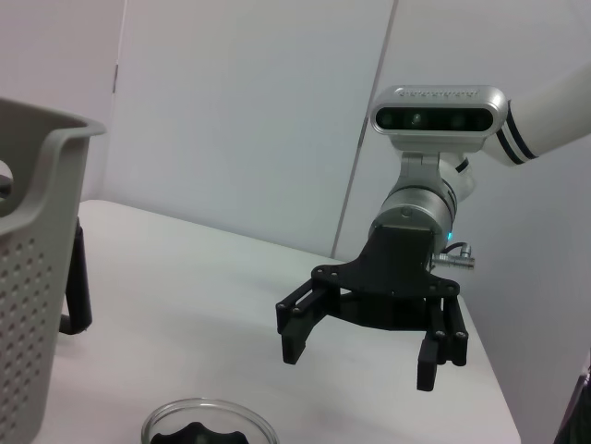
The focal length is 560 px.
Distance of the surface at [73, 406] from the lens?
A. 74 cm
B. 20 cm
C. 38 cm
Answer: C. 38 cm
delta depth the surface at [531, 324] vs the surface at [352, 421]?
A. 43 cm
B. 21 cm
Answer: A. 43 cm
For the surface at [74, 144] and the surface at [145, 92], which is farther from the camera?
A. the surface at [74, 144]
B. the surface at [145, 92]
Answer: B. the surface at [145, 92]
